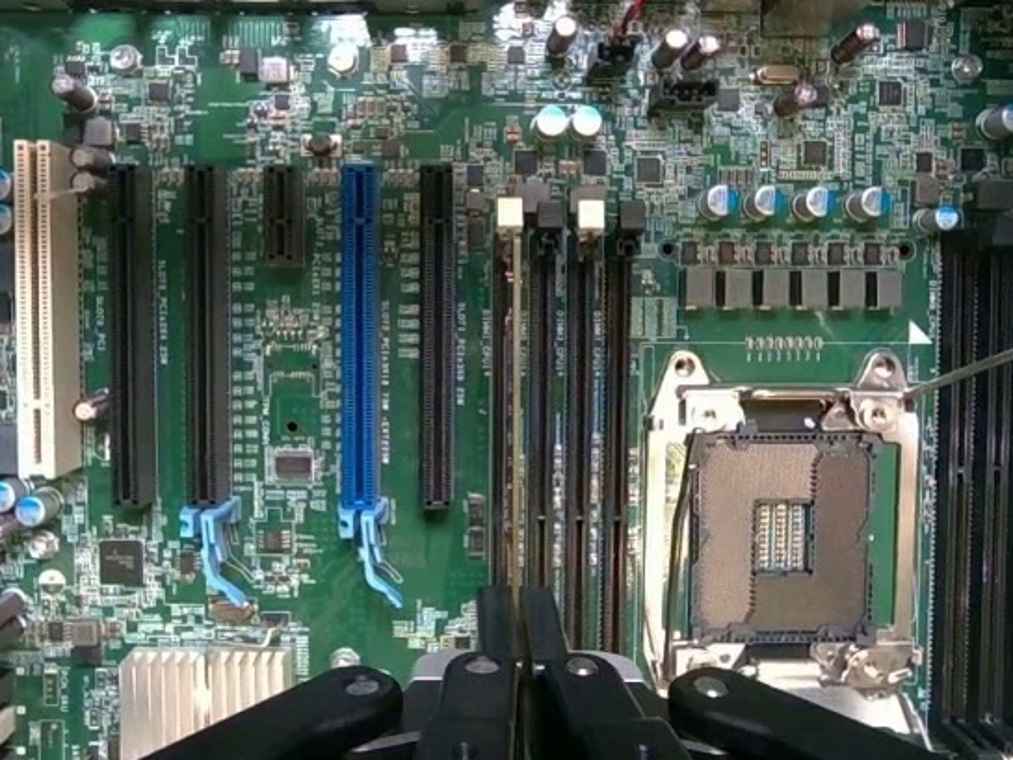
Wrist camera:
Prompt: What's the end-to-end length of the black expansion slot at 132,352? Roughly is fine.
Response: about 0.09 meters

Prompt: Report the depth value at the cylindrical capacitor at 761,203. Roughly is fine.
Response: about 0.19 meters

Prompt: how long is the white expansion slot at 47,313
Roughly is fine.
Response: about 0.08 meters

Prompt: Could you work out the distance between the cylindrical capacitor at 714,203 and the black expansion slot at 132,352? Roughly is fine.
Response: about 0.16 meters

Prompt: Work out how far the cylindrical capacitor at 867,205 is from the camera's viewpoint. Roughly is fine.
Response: about 0.19 meters

